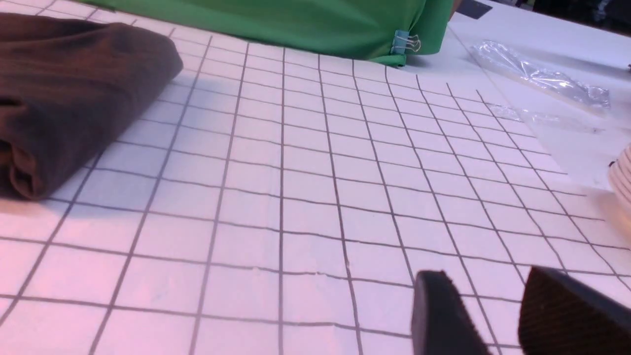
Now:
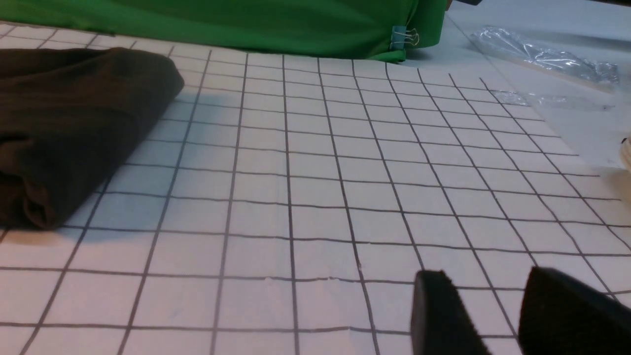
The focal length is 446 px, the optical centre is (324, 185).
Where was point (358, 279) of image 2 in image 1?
[345, 276]
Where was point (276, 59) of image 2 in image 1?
[277, 52]
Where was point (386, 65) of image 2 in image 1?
[386, 68]
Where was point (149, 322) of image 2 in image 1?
[132, 302]
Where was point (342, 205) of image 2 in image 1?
[334, 202]
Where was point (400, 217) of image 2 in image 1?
[390, 219]
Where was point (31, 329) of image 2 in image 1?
[9, 301]
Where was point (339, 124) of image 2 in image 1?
[336, 122]
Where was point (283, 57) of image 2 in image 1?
[284, 50]
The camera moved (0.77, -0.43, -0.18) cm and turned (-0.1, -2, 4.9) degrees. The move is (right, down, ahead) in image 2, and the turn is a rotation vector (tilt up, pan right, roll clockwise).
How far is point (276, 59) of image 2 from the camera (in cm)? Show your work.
Match in image 1: (277, 52)
Lens distortion: small
Corrected for the turn = (277, 52) rotated by (0.1, 2, -4.9) degrees = (281, 55)
Parallax in x = 281 − 276 = 5 px, too small to triangulate
Depth ≈ 61.2 cm
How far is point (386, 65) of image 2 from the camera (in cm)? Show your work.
Match in image 1: (386, 68)
Lens distortion: small
Corrected for the turn = (386, 68) rotated by (0.1, 2, -4.9) degrees = (392, 61)
Parallax in x = 392 − 386 = 6 px, too small to triangulate
Depth ≈ 65.1 cm
